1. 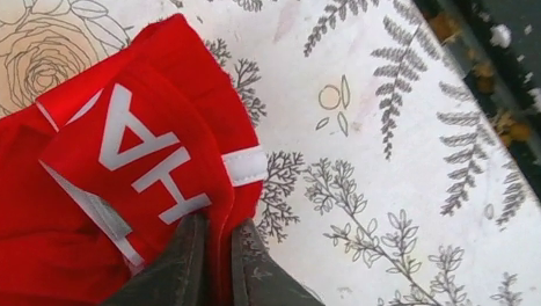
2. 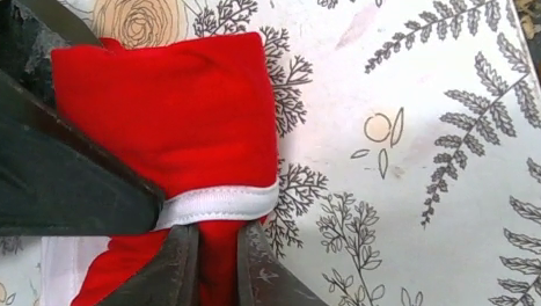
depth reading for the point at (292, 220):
150 millimetres
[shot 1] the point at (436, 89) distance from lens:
167 millimetres
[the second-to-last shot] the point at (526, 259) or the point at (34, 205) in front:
the point at (34, 205)
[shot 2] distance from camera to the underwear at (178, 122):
127 millimetres
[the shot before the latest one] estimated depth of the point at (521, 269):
180 millimetres
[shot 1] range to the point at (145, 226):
138 millimetres
